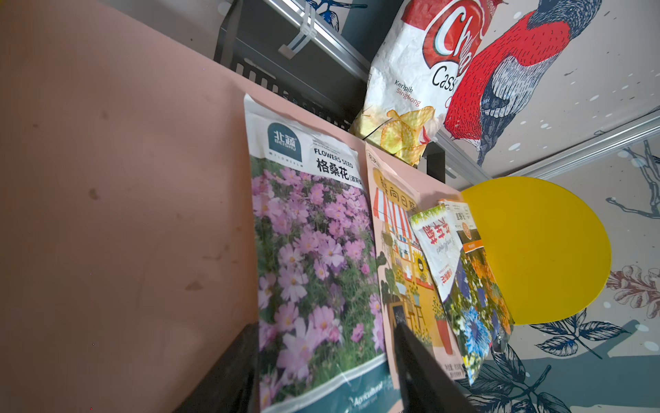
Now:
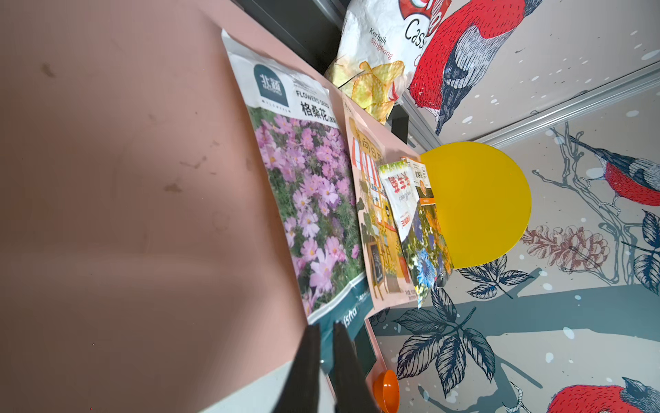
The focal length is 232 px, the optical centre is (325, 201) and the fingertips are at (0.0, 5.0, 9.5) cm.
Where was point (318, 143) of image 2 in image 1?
[330, 199]
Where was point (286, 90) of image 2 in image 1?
[302, 147]
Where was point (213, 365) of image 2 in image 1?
out of view
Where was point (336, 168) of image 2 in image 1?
[347, 227]
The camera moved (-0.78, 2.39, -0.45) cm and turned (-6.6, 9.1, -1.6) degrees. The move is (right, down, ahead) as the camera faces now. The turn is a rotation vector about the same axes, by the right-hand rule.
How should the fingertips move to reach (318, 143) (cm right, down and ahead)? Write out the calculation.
In image 1: (330, 199)
Lens distortion: small, but non-square pixels can throw off triangulation
Depth ≈ 16.1 cm
Right of the camera ≈ -0.5 cm
Down from the camera ≈ -3.8 cm
Offset = (right, down, depth) - fingertips = (-0.5, -3.8, 16.1) - (0.0, 5.0, 9.5) = (-0.5, -8.8, 6.6) cm
Is that point where the fingertips would close? no
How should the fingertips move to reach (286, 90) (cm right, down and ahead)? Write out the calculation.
In image 1: (302, 147)
Lens distortion: small, but non-square pixels can throw off triangulation
Depth ≈ 15.0 cm
Right of the camera ≈ -2.5 cm
Down from the camera ≈ -6.7 cm
Offset = (right, down, depth) - fingertips = (-2.5, -6.7, 15.0) - (0.0, 5.0, 9.5) = (-2.5, -11.7, 5.5) cm
Is that point where the fingertips would close? no
